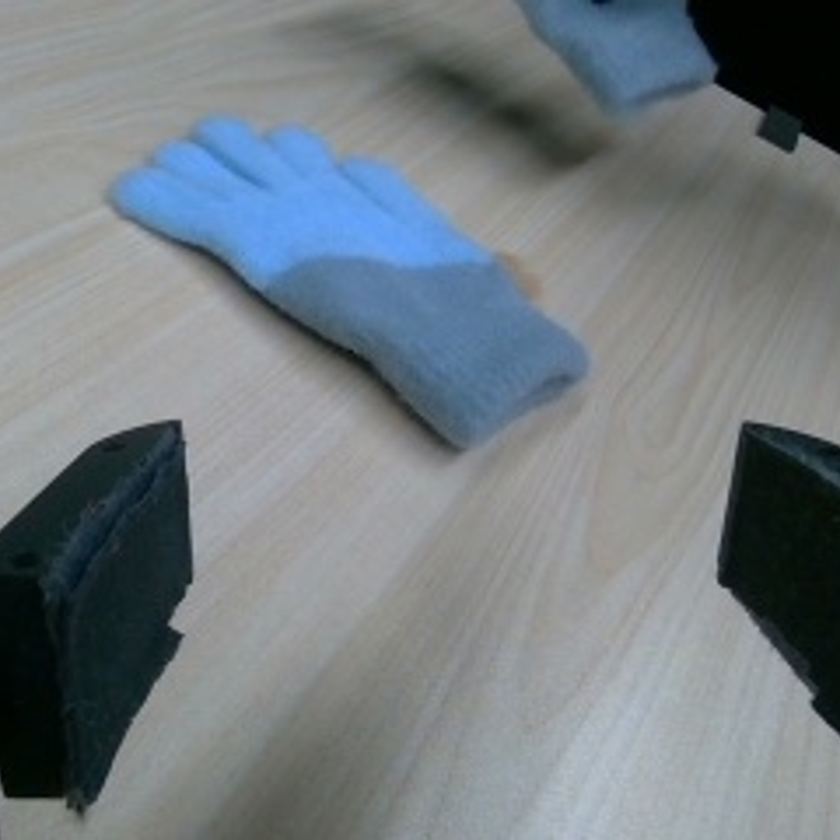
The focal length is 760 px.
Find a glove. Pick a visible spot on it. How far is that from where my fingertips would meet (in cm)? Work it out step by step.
Where the fingertips would meet: at (456, 470), depth ≈ 11.4 cm
Glove: at (316, 222), depth ≈ 21.0 cm
Forward = object depth - fingertip depth = 21.0 - 11.4 = 9.6 cm
Right of the fingertips ≈ -3.0 cm
Down from the fingertips ≈ -6.2 cm
Straight-line distance = √(forward² + right² + down²) = √(9.6² + (-3.0)² + (-6.2)²) = 11.8 cm
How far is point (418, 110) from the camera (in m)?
0.29
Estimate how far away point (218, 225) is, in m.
0.20
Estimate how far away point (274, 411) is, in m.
0.18
